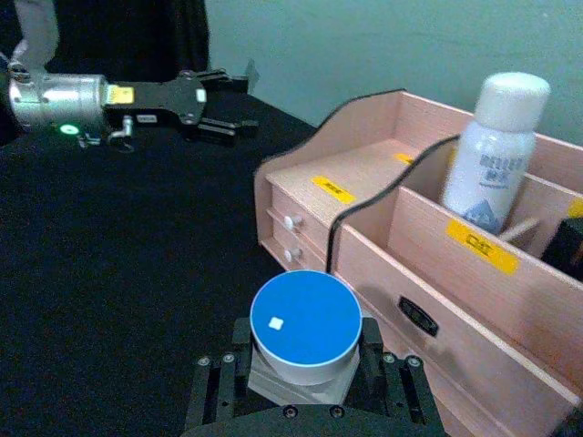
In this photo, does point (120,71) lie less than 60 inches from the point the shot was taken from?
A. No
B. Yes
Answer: B
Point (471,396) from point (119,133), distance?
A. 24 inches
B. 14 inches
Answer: B
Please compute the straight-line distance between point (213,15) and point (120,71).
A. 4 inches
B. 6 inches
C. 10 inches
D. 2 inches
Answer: C
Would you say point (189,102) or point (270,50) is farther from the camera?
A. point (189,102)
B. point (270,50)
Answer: B
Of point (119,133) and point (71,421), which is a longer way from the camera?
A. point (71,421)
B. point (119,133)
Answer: B
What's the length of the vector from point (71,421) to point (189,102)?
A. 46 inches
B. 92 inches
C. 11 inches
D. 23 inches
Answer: C
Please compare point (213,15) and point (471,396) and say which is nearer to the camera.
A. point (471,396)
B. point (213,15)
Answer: A
